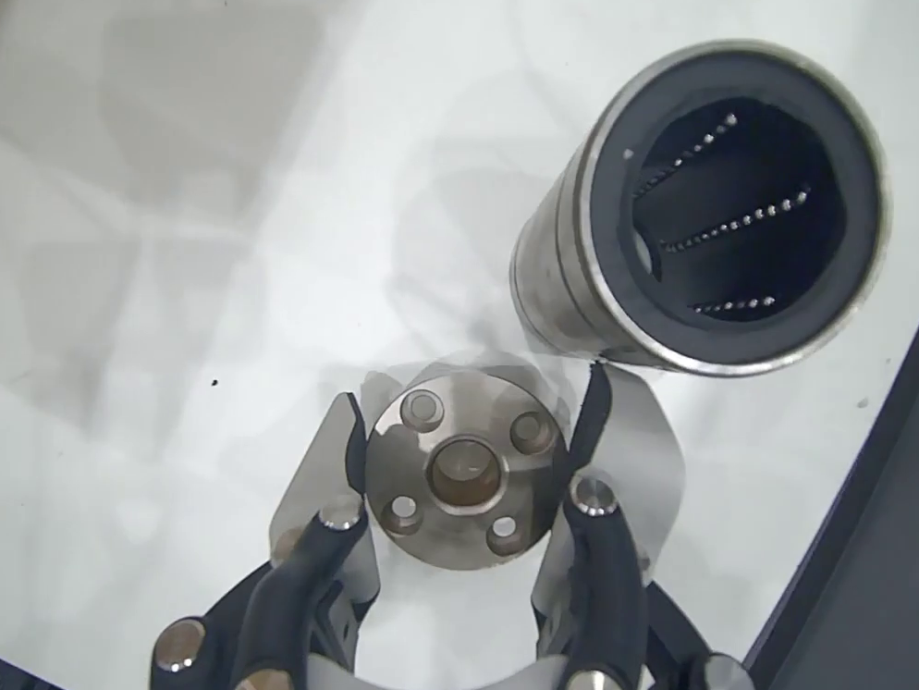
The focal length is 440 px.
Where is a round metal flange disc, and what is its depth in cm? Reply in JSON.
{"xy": [467, 473], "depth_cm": 11.4}
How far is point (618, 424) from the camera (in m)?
0.10
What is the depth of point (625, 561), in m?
0.08
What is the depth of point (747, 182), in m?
0.08
